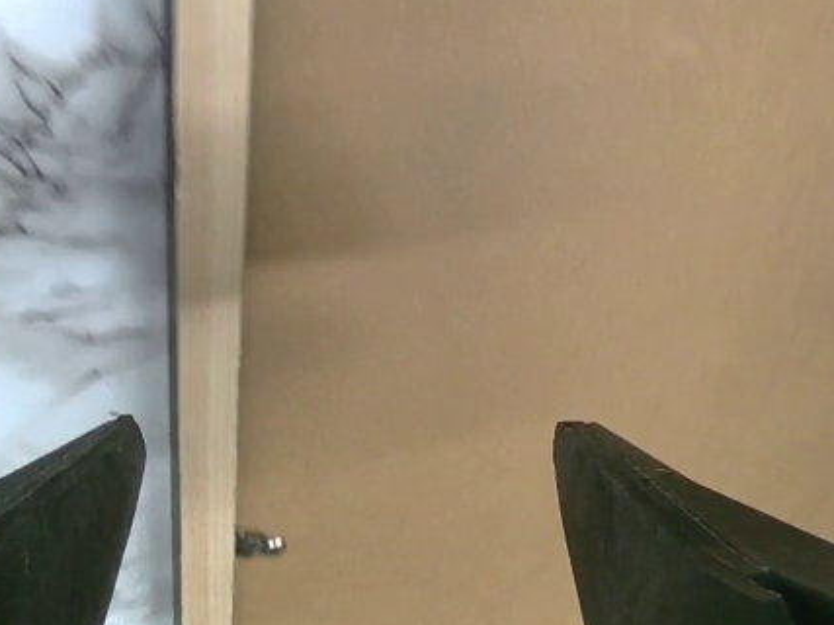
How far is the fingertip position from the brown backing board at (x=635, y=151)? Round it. Distance is 0.12 m.
